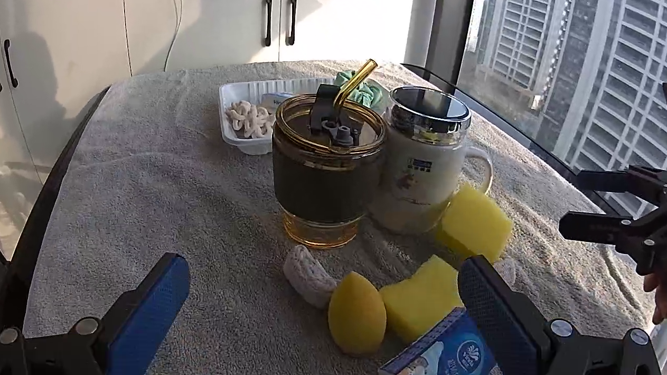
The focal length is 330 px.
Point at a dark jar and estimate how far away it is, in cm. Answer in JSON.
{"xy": [326, 185], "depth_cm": 22.7}
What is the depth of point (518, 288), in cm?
24.2
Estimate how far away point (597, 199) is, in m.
0.370
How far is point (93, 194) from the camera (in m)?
0.302
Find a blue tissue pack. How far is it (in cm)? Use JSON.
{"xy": [437, 371], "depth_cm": 14.8}
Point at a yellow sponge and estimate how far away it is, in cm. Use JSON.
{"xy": [472, 226], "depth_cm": 26.0}
